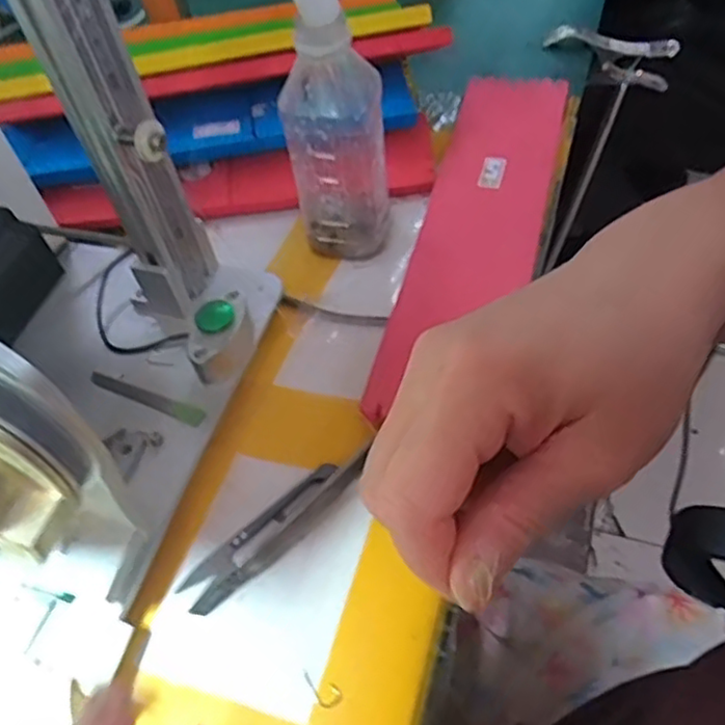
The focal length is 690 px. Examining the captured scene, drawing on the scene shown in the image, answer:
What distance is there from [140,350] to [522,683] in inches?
14.27

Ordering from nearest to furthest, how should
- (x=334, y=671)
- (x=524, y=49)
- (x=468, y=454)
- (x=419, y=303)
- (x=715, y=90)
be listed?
(x=468, y=454)
(x=334, y=671)
(x=419, y=303)
(x=524, y=49)
(x=715, y=90)

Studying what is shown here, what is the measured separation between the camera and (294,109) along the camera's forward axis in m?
0.405

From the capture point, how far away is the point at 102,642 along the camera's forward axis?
0.318 metres

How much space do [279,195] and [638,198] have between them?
0.836 meters

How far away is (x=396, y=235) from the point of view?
50.4 cm

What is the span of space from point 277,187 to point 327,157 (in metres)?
0.104

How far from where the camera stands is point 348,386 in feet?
1.361

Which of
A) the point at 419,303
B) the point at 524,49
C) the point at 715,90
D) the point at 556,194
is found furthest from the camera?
the point at 715,90

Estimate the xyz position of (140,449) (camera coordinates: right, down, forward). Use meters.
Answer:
(-0.123, 0.048, 0.381)

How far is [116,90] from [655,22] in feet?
2.815

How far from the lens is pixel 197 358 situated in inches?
15.41

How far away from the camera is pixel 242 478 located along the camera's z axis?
386 millimetres

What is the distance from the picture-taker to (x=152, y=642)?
1.102 feet

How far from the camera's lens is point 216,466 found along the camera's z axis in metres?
0.389

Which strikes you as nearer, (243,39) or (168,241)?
(168,241)

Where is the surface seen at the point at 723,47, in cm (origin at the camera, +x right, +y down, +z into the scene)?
(47.8, -41.7, 90.7)

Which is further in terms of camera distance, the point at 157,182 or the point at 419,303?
the point at 419,303

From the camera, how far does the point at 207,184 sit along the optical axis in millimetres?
534

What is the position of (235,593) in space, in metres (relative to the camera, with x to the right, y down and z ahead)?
(-0.064, 0.117, 0.346)

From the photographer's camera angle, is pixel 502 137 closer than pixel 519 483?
No

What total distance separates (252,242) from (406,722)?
34.7cm

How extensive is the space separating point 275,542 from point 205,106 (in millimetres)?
346
